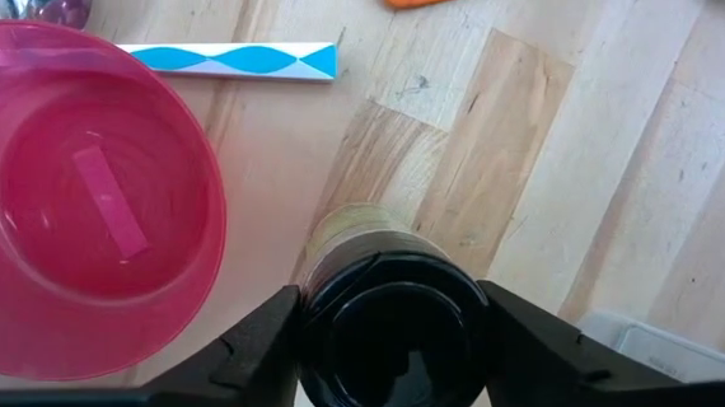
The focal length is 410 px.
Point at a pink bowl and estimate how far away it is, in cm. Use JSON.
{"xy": [82, 199], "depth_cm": 17.3}
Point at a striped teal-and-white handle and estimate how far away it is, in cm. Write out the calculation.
Location: (280, 60)
Edge pixels: (144, 62), (336, 62)
Span in pixels = 336 - 144 = 192 px
Actual span ≈ 7.4 cm
Distance = focal length * actual span / span in pixels = 410 * 7.4 / 192 = 15.8 cm
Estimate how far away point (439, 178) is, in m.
0.19
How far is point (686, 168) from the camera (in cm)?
19.6
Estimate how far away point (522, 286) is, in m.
0.20
